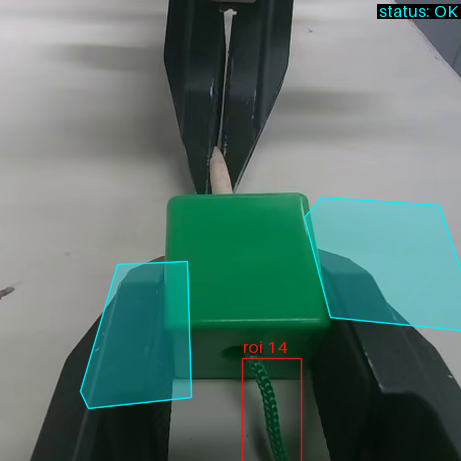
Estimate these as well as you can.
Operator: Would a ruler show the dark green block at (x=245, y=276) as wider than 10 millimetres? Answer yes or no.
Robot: yes
